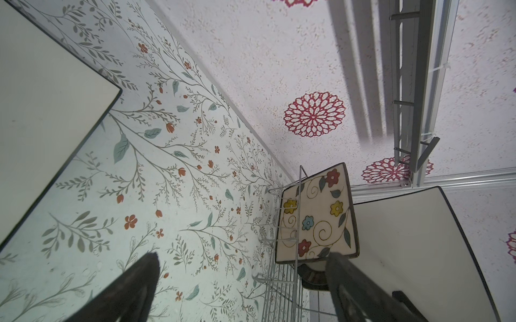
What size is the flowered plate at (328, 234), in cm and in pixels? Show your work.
Physical size ≈ 20.5 cm
Opposite edges: (310, 177), (318, 260)
Size in pixels = √((318 - 310)² + (260 - 177)²) = 83 px
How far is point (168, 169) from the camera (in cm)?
29.5
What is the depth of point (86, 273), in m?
0.193
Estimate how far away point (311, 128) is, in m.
0.583
